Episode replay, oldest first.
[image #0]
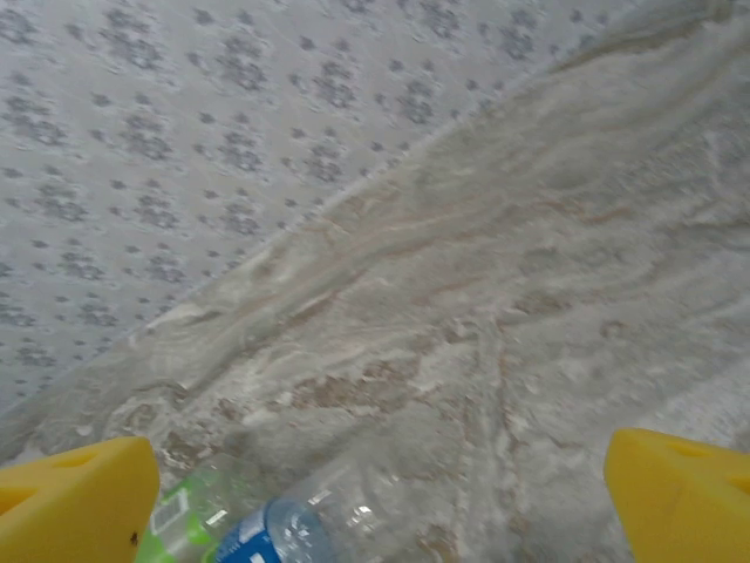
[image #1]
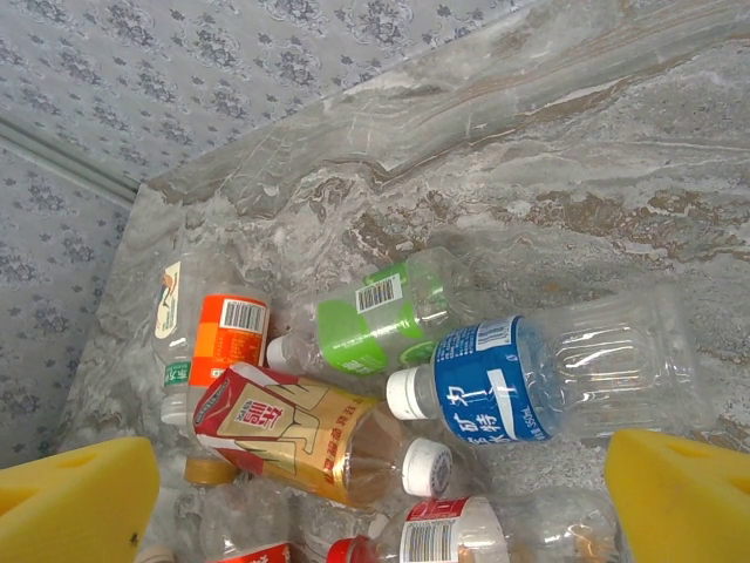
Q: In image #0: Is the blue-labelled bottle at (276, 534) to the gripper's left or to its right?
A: left
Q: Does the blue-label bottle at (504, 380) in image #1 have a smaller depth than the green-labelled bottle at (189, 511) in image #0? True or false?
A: true
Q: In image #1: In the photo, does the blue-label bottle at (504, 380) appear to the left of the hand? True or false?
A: false
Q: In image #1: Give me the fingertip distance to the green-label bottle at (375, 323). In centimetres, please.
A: about 18.9 centimetres
